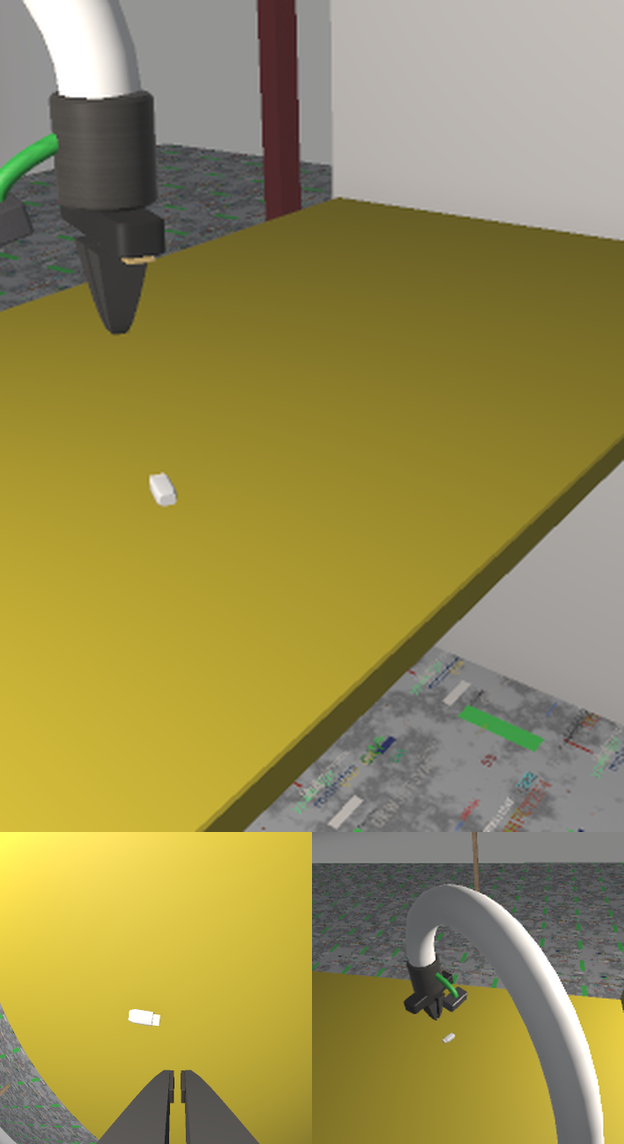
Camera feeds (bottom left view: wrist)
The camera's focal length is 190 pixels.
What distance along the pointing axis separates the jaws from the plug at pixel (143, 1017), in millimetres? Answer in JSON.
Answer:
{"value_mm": 119}
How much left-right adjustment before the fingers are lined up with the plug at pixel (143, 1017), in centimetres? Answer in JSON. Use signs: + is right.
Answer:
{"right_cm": -4.0}
